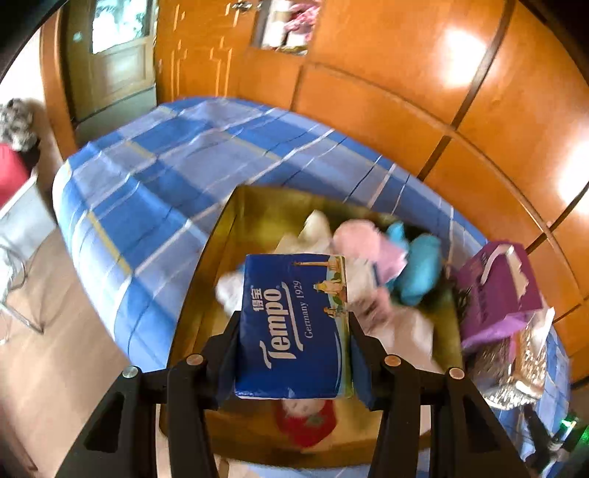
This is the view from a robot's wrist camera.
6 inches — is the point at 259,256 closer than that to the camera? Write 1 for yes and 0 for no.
1
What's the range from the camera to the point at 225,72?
Around 34.1 inches.
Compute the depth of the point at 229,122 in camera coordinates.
Around 17.4 inches.
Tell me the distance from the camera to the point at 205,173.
Around 12.9 inches.
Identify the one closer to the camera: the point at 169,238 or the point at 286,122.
The point at 169,238.
